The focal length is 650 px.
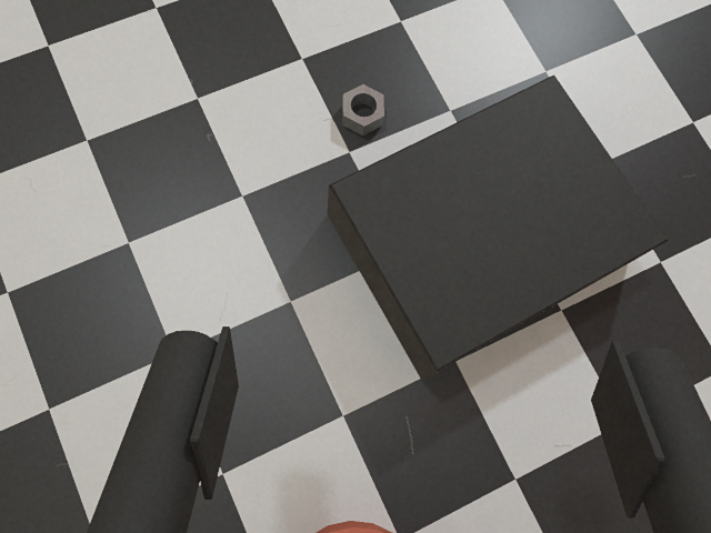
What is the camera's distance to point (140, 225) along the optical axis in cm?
24.6

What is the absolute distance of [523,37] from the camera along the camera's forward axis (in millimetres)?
278

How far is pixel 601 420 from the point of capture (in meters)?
0.133

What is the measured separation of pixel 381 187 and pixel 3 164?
0.147 meters

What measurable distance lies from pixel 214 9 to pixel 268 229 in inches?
3.94

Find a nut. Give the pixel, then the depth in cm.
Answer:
[367, 99], 26.1 cm

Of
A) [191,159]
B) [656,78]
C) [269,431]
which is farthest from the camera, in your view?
[656,78]

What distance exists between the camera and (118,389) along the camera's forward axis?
230 mm

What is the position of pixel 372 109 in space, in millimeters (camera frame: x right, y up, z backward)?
(7, 64, -265)

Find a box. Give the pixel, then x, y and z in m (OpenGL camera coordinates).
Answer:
(489, 223), at (0.046, 0.015, -0.222)

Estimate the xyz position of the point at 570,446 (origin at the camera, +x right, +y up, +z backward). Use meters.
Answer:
(0.078, -0.065, -0.234)

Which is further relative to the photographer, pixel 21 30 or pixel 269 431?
pixel 21 30

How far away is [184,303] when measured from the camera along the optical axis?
24.0cm

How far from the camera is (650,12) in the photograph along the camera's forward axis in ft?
0.937

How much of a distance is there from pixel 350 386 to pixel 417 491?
43mm

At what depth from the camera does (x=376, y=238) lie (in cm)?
21.8

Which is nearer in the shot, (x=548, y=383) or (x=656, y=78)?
(x=548, y=383)

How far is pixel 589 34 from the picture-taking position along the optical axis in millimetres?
281

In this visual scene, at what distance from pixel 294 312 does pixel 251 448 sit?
0.050 metres
